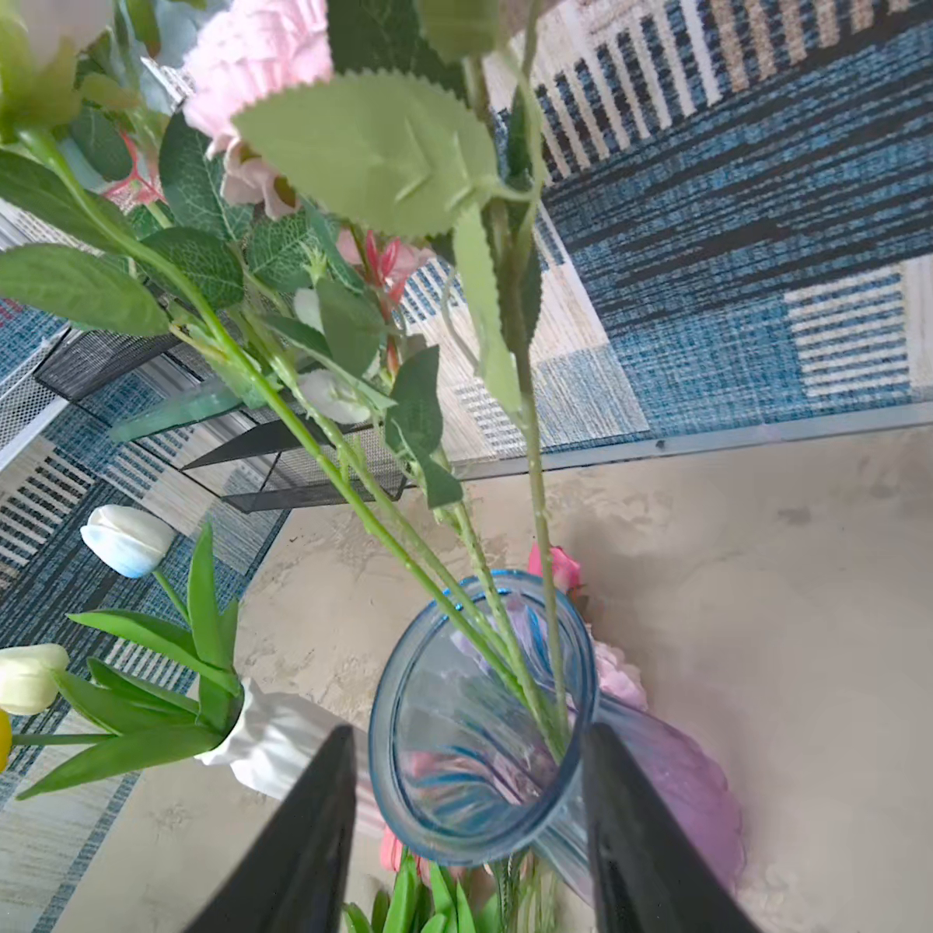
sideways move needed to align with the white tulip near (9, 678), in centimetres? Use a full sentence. The lateral move that lines the hand up with the white tulip near (9, 678) is 25.5 centimetres to the left.
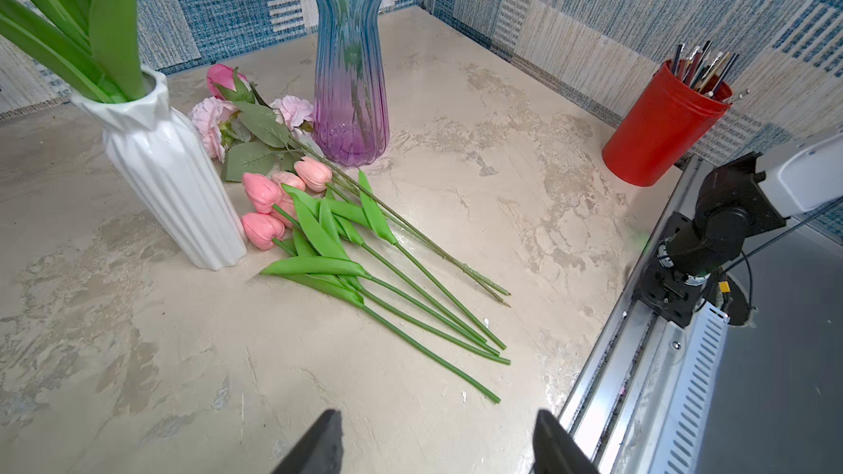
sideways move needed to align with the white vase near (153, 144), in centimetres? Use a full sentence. The lateral move that lines the hand up with the white vase near (153, 144) is 20.2 centimetres to the left.
